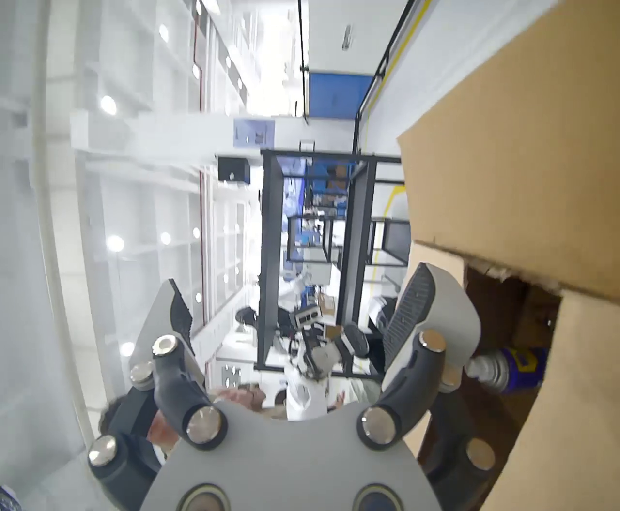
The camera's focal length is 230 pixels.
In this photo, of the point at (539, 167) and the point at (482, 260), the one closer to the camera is the point at (539, 167).
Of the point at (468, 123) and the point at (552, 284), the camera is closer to the point at (552, 284).
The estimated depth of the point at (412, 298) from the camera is 3.6 inches.
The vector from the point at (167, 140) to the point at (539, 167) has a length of 159.8 inches.
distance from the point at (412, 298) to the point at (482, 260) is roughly 4.2 inches
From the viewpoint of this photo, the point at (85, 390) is 112.5 inches away.
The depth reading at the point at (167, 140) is 127.6 inches.
